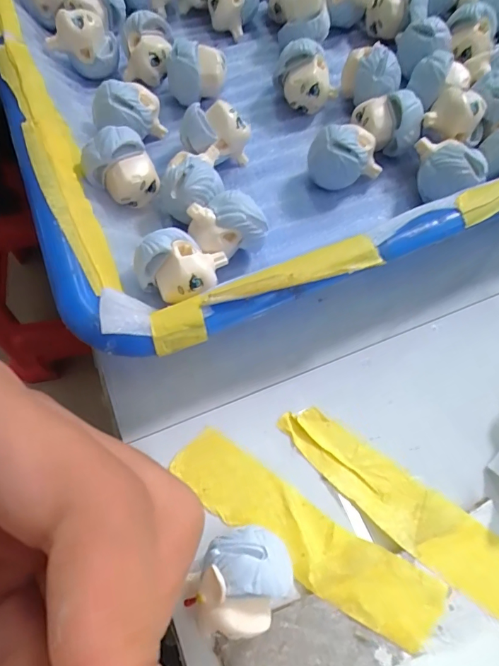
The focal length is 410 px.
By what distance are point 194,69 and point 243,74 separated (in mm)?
37

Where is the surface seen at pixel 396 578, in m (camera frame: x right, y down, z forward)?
(0.041, 0.069, 0.116)

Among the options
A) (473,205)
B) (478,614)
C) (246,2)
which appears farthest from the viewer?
(246,2)

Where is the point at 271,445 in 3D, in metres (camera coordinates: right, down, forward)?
(0.007, 0.037, 0.135)

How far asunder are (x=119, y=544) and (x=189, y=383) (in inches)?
2.94

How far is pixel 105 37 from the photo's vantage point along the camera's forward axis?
0.19 meters

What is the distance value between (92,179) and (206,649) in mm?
155

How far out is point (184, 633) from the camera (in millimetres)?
112

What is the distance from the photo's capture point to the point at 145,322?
117 mm

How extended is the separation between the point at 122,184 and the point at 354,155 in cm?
8.7

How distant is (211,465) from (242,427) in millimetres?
16

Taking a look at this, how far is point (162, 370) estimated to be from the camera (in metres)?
0.12

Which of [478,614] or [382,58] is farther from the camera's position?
[382,58]

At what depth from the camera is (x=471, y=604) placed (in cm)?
11.4

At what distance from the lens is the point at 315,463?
133mm

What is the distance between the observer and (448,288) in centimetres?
15.8

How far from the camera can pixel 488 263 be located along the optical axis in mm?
164

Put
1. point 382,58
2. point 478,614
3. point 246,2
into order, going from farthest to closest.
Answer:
point 246,2 → point 382,58 → point 478,614

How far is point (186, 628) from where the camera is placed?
11.2 cm

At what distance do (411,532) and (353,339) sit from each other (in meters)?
0.06

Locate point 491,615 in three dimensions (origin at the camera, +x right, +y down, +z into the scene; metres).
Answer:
(0.067, 0.078, 0.113)

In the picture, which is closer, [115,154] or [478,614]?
[478,614]

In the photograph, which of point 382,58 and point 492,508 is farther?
point 382,58
